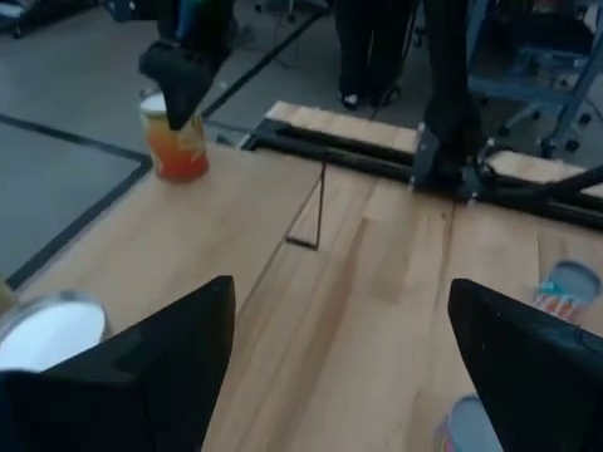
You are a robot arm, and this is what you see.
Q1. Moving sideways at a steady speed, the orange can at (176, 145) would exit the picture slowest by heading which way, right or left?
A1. right

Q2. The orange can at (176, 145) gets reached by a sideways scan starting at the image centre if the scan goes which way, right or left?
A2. left

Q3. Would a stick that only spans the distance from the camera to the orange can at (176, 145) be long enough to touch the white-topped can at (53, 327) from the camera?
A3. yes

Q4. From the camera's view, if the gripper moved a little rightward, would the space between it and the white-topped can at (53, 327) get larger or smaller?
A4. larger

